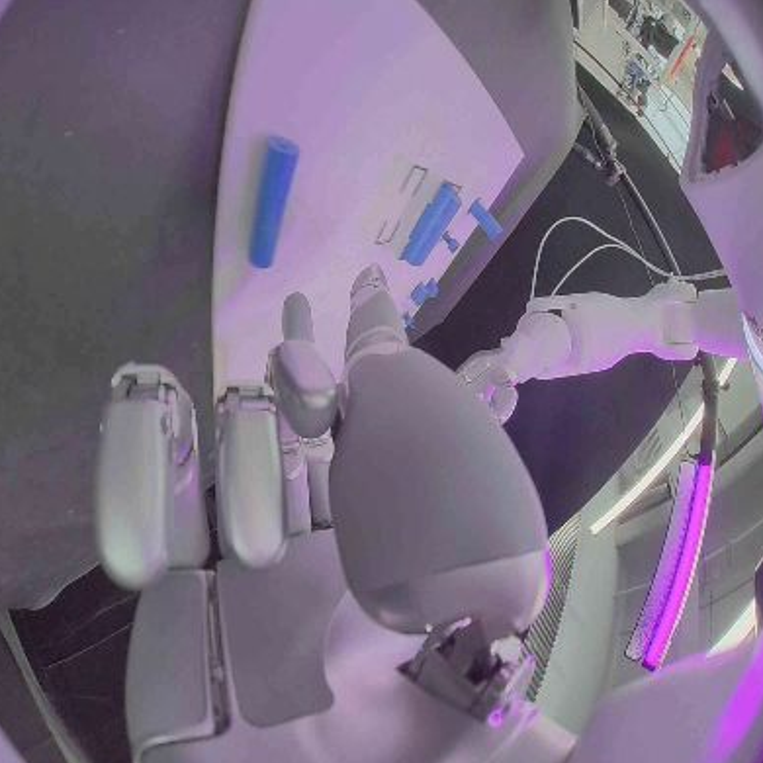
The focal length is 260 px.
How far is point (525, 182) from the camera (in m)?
0.370
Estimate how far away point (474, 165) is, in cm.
20.9
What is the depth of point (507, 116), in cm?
18.2
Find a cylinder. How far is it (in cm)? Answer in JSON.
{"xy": [274, 200], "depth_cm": 9.6}
